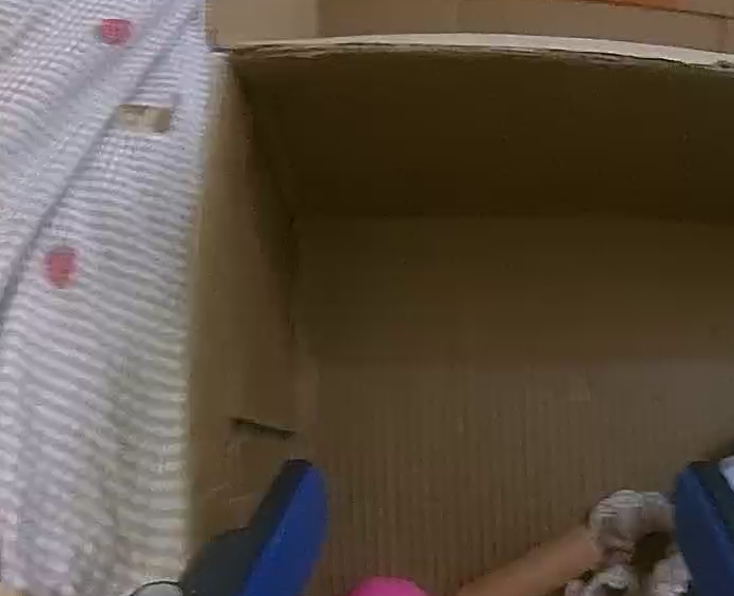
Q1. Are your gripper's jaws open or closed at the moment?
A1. My gripper is open, with its two blue jaws well apart.

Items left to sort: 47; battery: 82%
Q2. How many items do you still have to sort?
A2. I still have 47 items to sort.

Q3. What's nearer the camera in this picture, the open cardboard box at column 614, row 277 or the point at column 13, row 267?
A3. open cardboard box

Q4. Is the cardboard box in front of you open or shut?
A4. The cardboard box is open.

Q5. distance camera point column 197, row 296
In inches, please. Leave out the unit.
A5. 5.2

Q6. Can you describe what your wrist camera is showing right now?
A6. I'm looking into a brown cardboard box, with a pale striped cloth with red spots on the left. Along the bottom edge I can see my blue-tipped gripper, part of something bright pink, a tan stick-like piece and something whitish and lumpy.

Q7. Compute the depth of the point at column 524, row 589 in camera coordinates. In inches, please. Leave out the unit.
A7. 7.8

